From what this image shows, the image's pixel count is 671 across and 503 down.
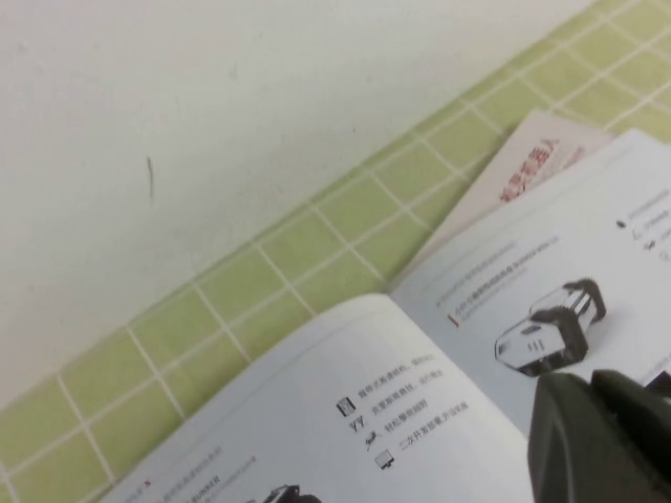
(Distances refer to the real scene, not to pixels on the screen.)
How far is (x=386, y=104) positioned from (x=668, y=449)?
407mm

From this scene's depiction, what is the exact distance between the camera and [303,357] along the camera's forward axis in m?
0.36

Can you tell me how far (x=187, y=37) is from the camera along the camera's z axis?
33.3cm

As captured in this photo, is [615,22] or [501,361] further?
[615,22]

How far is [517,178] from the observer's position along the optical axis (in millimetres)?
451

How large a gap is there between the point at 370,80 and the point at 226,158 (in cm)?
11.8

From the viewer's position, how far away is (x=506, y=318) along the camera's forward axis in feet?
1.20

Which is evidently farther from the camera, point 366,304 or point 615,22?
point 615,22

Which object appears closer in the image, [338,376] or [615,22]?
[338,376]

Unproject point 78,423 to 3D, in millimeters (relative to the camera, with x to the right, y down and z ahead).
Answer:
(-153, 99, 386)

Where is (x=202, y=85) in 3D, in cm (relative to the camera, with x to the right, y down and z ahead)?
(-7.2, -9.8, 35.8)

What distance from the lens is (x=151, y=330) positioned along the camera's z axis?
16.62 inches

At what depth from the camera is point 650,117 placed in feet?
1.56

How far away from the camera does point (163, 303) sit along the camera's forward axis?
1.426 feet

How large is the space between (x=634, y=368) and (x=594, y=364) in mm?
19

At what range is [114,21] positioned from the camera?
0.997 feet

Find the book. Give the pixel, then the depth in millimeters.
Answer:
(419, 398), 332 millimeters

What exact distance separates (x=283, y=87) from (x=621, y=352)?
249 mm
